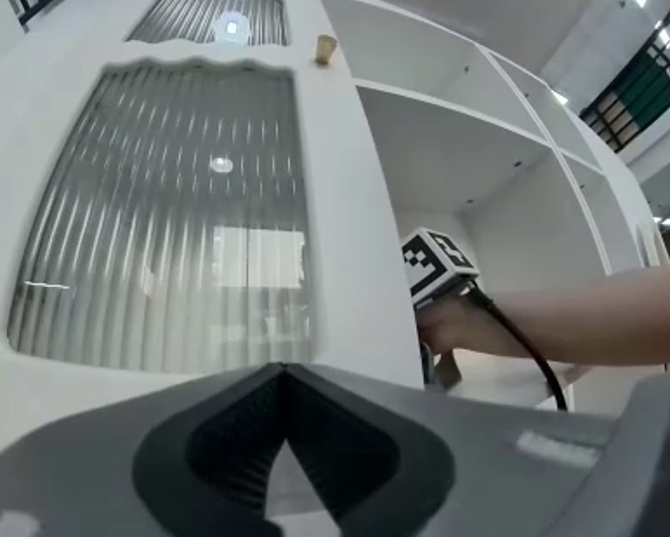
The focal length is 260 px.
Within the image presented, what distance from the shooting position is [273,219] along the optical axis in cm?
15.3

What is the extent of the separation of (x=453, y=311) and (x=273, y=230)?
0.215 m

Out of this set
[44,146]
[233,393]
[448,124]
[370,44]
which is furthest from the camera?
[370,44]

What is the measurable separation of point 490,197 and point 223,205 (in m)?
0.542

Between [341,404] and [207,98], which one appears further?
[207,98]

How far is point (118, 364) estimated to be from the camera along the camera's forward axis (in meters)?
0.101

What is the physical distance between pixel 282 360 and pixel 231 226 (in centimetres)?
8.0

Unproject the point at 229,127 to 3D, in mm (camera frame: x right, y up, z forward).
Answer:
(-73, 102, 162)

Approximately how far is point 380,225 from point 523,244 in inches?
16.78

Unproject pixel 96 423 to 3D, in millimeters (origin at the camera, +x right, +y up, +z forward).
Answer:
(-60, -44, 48)

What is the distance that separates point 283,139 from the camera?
172 mm

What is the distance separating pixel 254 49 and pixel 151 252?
0.685 feet

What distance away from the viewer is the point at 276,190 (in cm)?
15.9

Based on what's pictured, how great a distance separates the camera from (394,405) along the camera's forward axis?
7.7cm

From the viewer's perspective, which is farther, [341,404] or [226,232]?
[226,232]

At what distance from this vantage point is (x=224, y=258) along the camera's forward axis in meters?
0.137

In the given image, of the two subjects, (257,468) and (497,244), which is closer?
(257,468)

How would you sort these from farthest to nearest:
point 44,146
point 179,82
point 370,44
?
point 370,44, point 179,82, point 44,146

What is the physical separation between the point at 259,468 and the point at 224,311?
75 millimetres

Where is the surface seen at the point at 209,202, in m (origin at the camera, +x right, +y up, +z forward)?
(-0.075, 0.039, 0.142)

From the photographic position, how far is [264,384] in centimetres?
9.4

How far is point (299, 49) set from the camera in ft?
0.675

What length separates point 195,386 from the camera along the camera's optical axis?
0.079 metres
